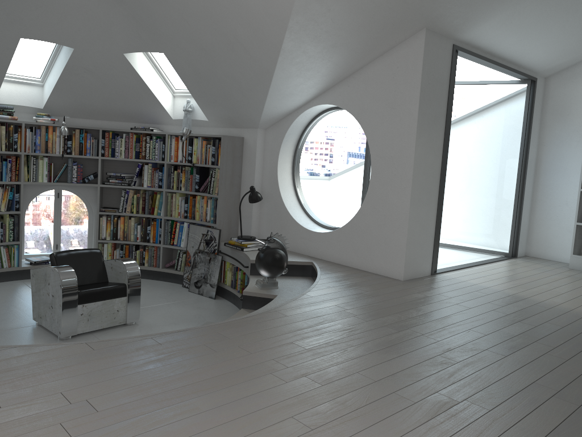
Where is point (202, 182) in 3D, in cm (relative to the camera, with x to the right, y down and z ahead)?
(-120, -28, 679)

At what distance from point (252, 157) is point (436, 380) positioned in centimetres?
427

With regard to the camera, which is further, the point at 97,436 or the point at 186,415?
the point at 186,415

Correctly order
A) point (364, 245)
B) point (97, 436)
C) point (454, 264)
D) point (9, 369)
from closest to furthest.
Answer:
point (97, 436)
point (9, 369)
point (364, 245)
point (454, 264)

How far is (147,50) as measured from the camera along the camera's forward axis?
5842 mm

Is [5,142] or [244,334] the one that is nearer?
[244,334]

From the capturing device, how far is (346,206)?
25421 millimetres

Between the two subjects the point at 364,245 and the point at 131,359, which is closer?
the point at 131,359

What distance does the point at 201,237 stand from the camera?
6.61 metres

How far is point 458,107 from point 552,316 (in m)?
36.9

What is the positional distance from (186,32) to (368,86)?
195 cm

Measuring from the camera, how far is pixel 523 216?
270 inches

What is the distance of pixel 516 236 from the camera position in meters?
6.83

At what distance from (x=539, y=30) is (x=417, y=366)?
419 centimetres

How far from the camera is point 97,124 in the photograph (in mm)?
7135

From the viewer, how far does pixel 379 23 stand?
4534 millimetres

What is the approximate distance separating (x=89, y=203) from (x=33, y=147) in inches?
46.2

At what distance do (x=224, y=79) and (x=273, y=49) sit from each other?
44.7 inches

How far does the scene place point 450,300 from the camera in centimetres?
438

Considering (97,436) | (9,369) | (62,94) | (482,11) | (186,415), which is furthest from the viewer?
(62,94)

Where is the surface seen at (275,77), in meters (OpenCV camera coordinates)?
(-0.16, -1.28, 5.13)

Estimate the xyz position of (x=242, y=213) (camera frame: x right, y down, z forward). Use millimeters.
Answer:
(-634, 136, 6648)

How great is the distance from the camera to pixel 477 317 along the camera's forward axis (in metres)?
3.94
